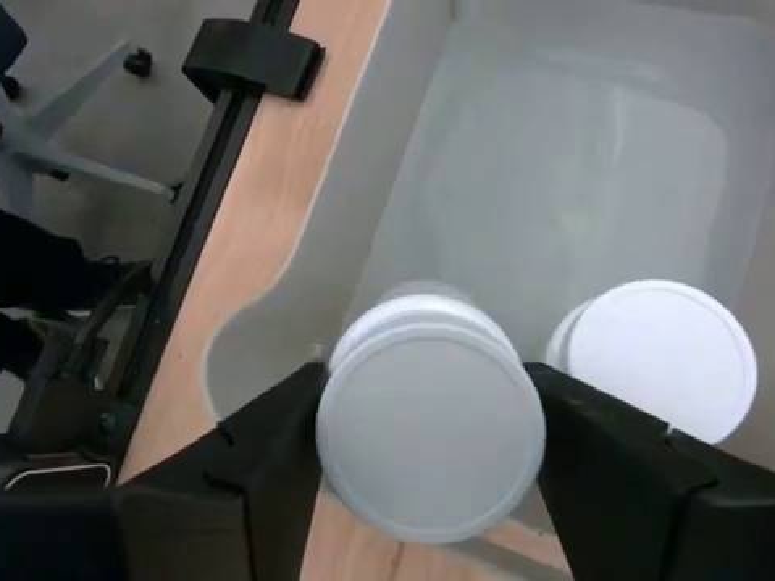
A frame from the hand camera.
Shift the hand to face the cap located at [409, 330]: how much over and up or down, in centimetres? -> left by 0.4, then up by 2.2
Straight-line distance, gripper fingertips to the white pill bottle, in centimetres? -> 2.7
